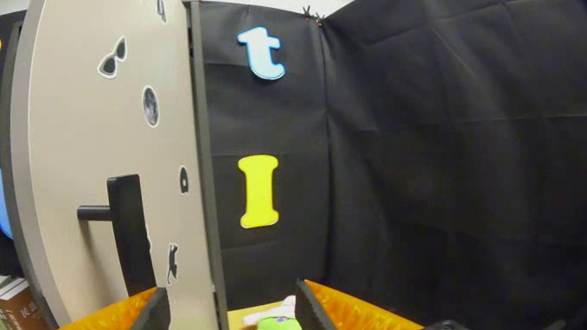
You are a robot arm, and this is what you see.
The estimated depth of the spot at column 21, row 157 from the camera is 92 millimetres.
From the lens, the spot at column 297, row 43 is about 1044 millimetres away.
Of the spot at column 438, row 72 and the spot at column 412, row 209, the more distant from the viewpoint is the spot at column 412, row 209.
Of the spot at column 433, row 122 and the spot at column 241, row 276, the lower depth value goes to the spot at column 433, row 122.
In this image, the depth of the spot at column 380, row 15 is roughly 804 millimetres.
